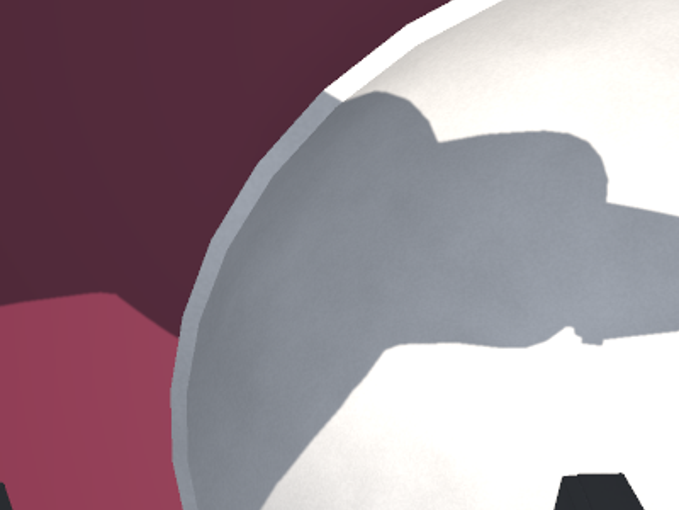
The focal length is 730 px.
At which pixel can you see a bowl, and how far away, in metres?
(545, 330), 0.179 metres

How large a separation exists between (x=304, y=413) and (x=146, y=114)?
0.08 m

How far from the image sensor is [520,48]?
0.434 feet

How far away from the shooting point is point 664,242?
16.9cm

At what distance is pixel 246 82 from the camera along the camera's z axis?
17.7cm

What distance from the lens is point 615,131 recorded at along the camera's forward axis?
158mm

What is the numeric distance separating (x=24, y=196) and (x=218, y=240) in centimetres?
10.2

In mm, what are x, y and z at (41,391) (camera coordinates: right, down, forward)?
(-89, 41, 213)

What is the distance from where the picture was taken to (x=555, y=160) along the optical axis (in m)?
0.16

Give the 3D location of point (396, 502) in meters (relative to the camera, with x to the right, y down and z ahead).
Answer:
(0.015, 0.063, 0.182)

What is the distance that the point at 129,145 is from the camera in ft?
0.61

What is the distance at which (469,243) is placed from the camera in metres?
0.17

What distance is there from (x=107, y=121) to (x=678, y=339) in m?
0.15

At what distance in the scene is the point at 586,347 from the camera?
0.586 feet
